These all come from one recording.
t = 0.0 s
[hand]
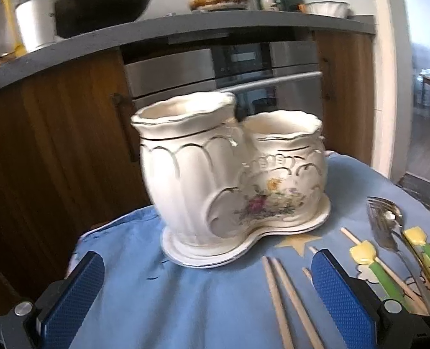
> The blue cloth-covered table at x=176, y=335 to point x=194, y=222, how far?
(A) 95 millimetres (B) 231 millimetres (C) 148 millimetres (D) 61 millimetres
A
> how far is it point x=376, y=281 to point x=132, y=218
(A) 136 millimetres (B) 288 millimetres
B
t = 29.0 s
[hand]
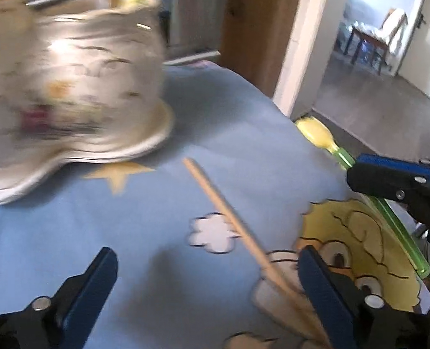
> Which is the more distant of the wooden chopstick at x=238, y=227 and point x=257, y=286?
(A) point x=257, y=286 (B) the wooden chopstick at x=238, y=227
B
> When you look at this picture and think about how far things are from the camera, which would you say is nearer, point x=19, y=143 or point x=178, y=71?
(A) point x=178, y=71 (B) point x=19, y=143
B
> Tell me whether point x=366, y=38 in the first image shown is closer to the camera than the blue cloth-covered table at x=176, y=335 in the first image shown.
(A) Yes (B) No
B
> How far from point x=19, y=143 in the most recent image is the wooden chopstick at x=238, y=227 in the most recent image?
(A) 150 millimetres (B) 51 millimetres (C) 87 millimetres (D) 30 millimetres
A
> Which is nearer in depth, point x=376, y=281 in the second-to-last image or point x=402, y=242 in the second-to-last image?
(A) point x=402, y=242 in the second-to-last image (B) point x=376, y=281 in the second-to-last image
B
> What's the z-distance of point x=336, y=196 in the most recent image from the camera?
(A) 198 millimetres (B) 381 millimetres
A
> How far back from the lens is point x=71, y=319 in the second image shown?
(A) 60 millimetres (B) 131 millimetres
A
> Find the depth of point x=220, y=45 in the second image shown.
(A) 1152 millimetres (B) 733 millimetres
B
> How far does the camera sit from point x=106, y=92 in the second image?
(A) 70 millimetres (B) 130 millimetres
B
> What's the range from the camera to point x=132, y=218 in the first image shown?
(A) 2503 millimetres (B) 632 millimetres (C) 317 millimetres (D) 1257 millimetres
C
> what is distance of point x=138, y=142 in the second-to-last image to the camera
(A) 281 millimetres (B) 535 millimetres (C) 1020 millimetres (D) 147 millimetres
B
